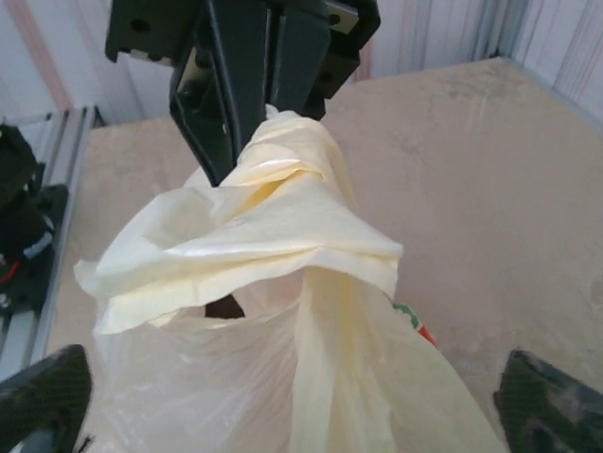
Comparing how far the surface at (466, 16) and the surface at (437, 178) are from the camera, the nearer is the surface at (437, 178).
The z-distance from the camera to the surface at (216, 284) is 3 inches.
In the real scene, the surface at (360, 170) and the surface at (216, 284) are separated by 20 inches, point to point.
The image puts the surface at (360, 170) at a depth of 22 inches.
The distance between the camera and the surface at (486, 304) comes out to 16 inches.
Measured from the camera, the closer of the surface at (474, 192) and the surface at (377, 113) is the surface at (474, 192).
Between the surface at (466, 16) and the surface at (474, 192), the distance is 17 inches.
